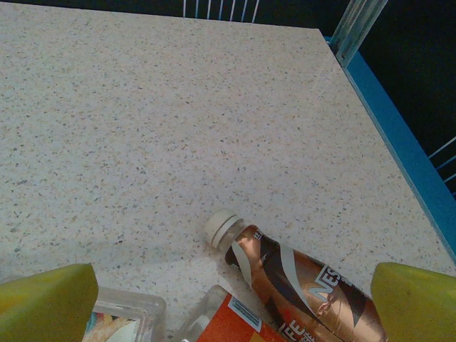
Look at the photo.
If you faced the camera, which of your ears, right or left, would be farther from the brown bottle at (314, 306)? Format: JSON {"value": "right"}
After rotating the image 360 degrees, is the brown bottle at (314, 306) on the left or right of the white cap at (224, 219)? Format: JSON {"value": "right"}
